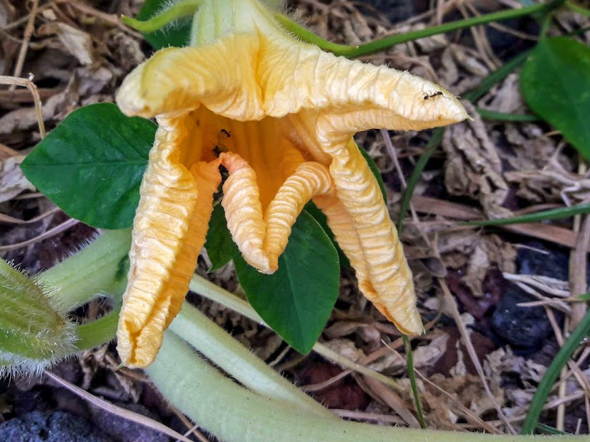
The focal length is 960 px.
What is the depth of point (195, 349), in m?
0.315
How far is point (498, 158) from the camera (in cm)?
36.1
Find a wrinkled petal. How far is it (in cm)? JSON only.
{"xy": [164, 244], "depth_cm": 24.6}
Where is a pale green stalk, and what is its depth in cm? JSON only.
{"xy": [253, 316], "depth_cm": 32.0}
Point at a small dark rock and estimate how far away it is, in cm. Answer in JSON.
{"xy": [527, 318], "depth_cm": 33.7}
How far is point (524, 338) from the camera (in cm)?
33.4
